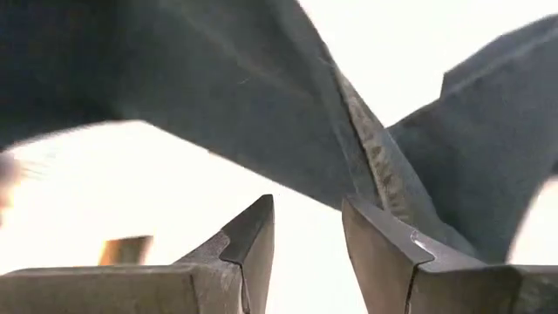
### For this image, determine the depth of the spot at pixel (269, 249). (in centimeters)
9.1 centimeters

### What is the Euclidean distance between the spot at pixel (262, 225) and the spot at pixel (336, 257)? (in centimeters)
22.7 centimeters

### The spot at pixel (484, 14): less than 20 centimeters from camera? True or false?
false

